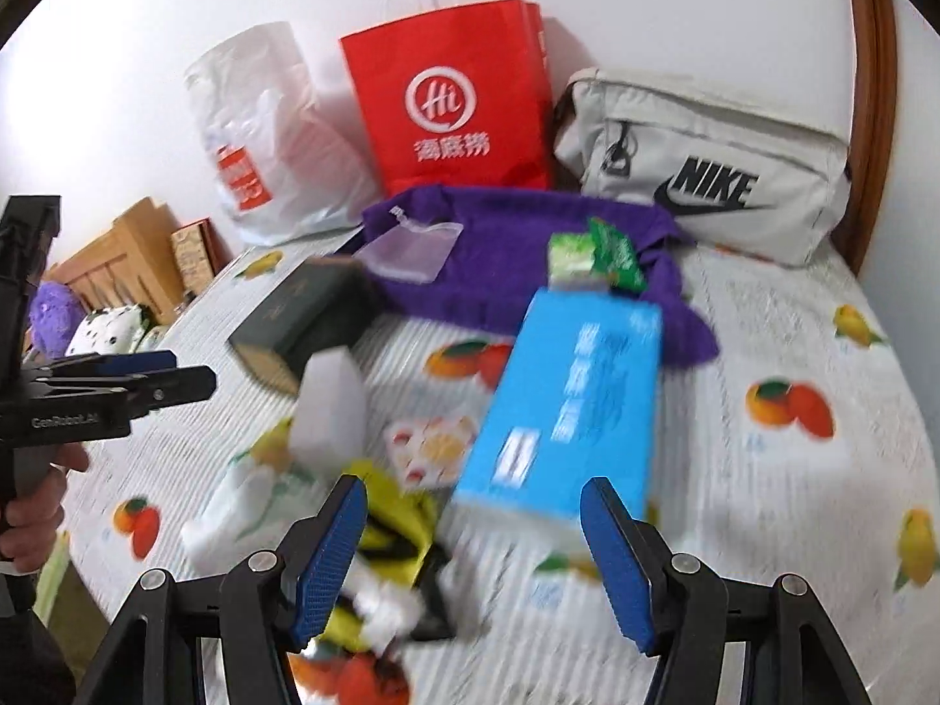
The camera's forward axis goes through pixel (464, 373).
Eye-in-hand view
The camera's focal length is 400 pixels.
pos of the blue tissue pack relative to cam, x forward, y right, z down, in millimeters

(194, 48, 14)

